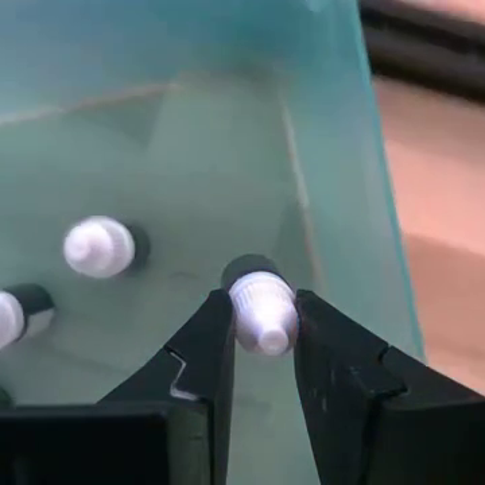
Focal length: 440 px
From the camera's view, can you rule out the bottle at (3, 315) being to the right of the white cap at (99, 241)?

Yes.

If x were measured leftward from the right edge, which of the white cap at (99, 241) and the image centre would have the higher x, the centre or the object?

The object.

